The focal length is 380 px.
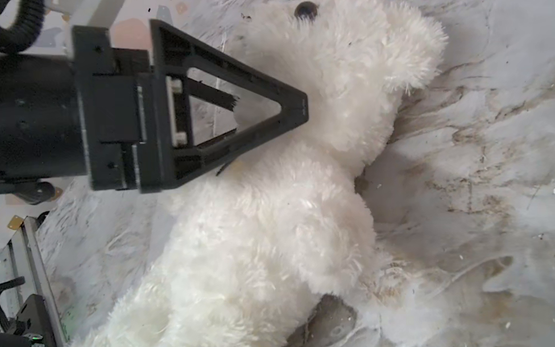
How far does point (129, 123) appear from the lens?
17.8 centimetres

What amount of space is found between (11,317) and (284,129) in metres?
0.51

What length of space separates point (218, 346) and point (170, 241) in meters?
0.07

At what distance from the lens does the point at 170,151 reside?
0.575 ft

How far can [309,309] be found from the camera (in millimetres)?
214

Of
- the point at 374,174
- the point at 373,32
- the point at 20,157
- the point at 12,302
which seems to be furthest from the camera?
the point at 12,302

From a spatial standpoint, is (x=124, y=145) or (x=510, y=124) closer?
(x=124, y=145)

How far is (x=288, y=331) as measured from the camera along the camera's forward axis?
21.1 centimetres

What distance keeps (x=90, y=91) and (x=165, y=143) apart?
35 millimetres

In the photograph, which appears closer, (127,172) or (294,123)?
(127,172)

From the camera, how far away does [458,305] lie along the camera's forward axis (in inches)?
7.15

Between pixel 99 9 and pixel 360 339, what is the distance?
20.2 centimetres

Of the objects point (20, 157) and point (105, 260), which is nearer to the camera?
point (20, 157)

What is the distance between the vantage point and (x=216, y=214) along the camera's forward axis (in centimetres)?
22.1

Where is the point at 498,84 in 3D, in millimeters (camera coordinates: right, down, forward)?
(142, -54, 223)

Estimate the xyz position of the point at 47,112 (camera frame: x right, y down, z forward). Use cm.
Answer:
(-9.8, -2.4, 19.8)

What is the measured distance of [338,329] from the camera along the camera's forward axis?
225 millimetres

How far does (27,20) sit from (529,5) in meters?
0.28

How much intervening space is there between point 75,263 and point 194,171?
1.298 feet

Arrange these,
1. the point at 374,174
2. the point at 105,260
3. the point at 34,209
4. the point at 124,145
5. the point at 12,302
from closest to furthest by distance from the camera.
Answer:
the point at 124,145 → the point at 374,174 → the point at 105,260 → the point at 12,302 → the point at 34,209

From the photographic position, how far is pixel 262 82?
0.652 feet

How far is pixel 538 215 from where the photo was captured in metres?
0.17

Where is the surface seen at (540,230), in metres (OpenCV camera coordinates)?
(0.133, 0.027, 0.170)
